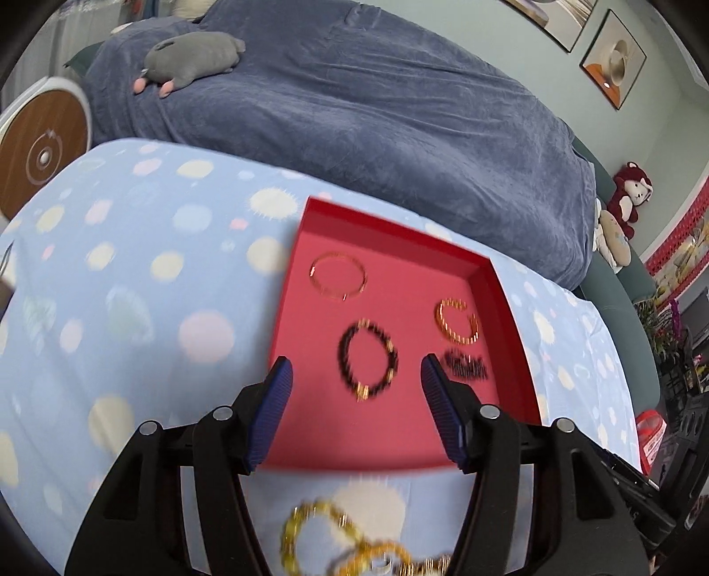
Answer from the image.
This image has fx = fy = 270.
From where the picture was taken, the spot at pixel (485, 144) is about 0.958 m away.
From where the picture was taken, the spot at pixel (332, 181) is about 0.750 m away.
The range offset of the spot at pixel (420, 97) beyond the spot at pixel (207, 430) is 0.832 m.
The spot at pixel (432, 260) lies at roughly 0.328 m from the camera.
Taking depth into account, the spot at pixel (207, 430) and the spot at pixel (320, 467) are 0.131 m apart.
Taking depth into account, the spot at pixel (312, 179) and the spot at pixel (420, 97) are 0.870 m apart.
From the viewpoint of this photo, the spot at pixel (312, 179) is 0.380 m away.
